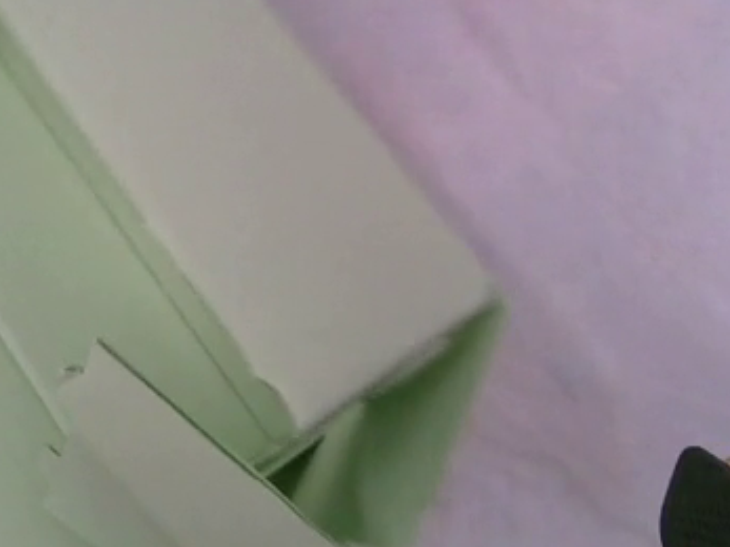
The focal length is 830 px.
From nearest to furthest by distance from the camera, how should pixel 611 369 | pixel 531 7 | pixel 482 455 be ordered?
pixel 482 455 → pixel 611 369 → pixel 531 7

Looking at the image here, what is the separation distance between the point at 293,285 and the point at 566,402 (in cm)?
15.7

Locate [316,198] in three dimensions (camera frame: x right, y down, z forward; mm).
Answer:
(-7, -10, 110)

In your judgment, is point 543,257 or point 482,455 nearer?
point 482,455

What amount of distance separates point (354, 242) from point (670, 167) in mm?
216

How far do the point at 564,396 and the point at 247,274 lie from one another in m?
0.161

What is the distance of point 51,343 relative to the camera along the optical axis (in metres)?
0.186

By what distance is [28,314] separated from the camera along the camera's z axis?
7.34 inches

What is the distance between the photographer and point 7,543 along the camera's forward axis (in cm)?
17.6

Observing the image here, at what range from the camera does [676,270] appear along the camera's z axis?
278mm

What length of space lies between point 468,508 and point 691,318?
102 mm

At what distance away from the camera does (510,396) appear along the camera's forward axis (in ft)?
0.781

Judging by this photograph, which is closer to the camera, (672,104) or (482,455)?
(482,455)

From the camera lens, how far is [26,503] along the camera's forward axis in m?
0.180

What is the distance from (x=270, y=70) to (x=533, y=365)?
15.4cm

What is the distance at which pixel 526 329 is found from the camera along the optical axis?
9.78 inches

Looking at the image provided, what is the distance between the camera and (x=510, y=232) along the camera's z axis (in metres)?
0.259

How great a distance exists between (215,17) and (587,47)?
0.220m

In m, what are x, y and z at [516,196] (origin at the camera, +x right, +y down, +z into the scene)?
(0.047, -0.024, 0.265)

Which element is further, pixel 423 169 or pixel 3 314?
pixel 423 169

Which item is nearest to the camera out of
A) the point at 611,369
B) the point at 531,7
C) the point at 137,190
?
the point at 137,190

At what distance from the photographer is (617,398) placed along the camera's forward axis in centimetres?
25.1

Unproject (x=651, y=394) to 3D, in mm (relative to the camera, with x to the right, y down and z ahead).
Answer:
(82, 34, 257)
